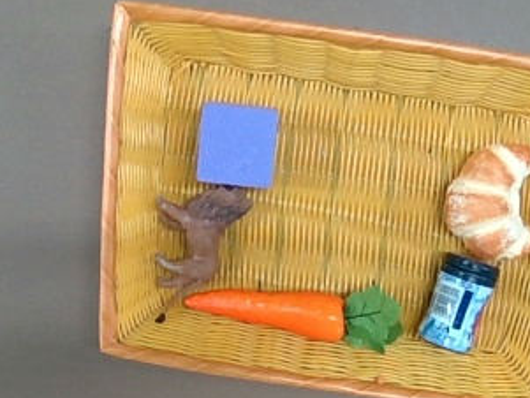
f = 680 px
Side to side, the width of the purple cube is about 5.9 centimetres.
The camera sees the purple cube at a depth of 52.8 centimetres.
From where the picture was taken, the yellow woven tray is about 58.2 centimetres away.
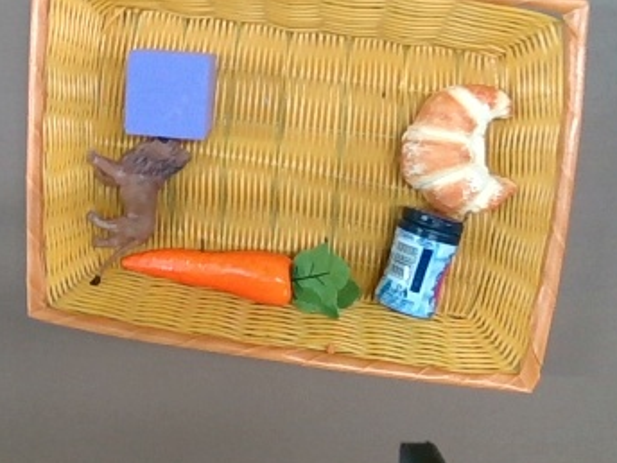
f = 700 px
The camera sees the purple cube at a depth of 50.1 centimetres.
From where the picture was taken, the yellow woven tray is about 54.6 centimetres away.
